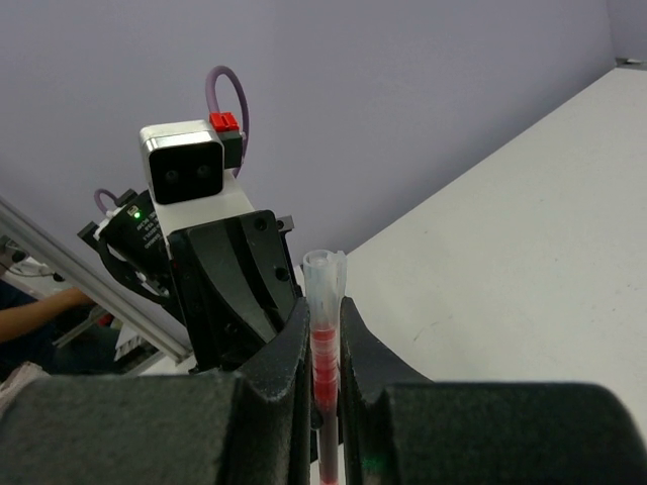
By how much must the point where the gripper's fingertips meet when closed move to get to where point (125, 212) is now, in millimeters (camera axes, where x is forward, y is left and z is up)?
(126, 142, 43)

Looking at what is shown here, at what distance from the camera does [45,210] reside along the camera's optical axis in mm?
625

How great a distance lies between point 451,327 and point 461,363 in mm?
55

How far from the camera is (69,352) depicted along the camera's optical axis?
134.9 cm

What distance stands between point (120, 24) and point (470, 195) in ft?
1.95

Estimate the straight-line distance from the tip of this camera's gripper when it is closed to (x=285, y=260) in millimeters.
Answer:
84

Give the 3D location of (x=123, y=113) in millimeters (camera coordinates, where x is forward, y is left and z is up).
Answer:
(591, 312, 203)

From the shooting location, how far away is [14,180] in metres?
0.59

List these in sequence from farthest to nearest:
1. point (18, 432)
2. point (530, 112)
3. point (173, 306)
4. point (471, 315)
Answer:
point (530, 112)
point (471, 315)
point (173, 306)
point (18, 432)

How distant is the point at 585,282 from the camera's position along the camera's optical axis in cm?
46.8

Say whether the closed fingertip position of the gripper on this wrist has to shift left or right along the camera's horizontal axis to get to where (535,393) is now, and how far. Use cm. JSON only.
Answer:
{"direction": "right", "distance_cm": 1.9}

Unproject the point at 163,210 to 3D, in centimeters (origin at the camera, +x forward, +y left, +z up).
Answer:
(22.9, 9.7, 2.2)

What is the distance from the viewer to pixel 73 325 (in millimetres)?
1413

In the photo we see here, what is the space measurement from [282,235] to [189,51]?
1.512 feet

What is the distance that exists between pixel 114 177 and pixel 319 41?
0.39 metres

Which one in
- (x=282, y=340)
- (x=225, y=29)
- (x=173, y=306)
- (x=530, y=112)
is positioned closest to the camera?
(x=282, y=340)

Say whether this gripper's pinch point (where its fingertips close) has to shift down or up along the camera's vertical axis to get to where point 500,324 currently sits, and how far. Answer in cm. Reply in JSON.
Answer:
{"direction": "down", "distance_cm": 7.6}

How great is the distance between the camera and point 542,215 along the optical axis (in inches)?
22.62

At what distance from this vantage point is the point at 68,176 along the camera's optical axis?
0.61 meters

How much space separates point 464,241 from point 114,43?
58.4 centimetres

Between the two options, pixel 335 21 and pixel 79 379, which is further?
pixel 335 21

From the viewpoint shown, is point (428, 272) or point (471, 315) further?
point (428, 272)

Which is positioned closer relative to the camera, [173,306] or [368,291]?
[173,306]

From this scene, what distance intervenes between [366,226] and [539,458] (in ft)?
2.53

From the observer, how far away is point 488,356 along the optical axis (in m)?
0.47

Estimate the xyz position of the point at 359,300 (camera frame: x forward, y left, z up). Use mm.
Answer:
(657, -46, -85)

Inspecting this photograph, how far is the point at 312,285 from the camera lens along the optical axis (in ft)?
0.43
